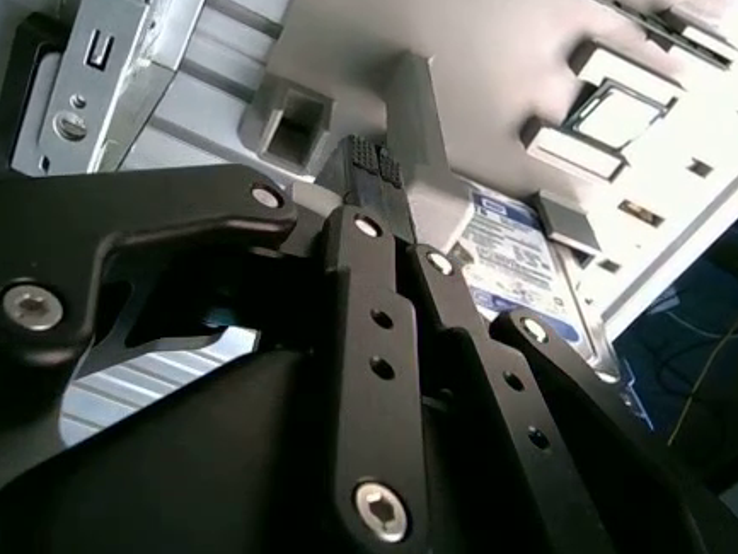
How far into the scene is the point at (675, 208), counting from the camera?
0.414 meters.

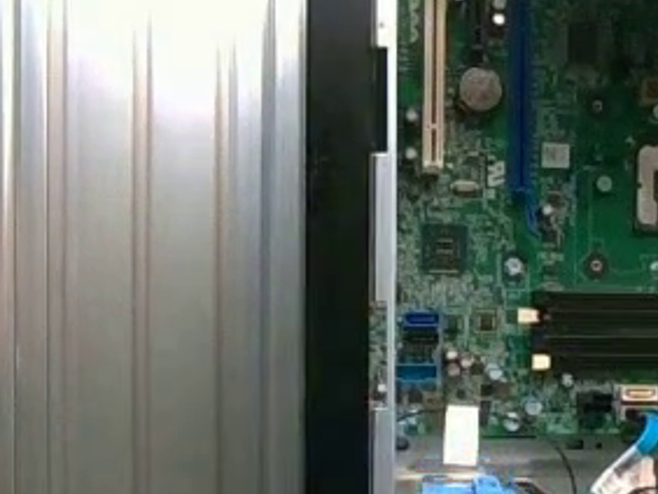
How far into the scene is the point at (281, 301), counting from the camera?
0.449 meters.

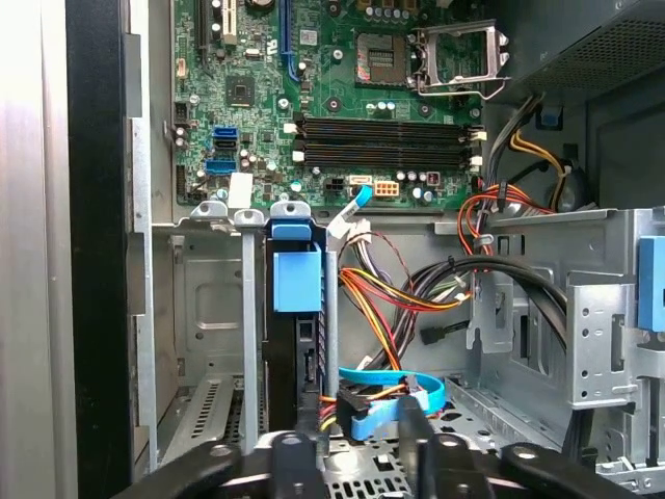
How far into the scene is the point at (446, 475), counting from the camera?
0.091 meters.

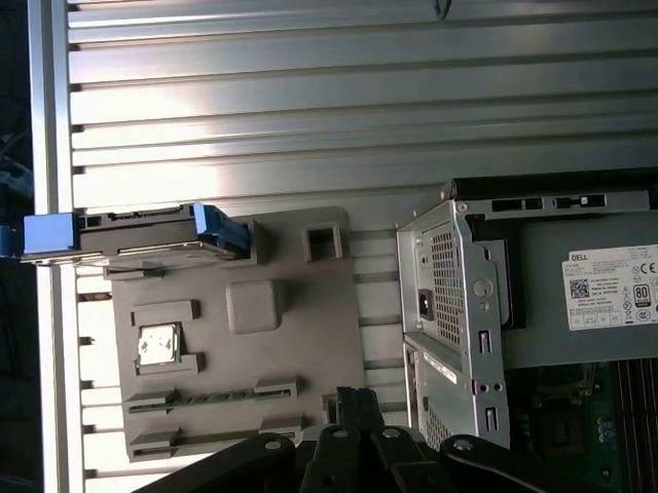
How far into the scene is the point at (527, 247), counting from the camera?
0.219 meters.

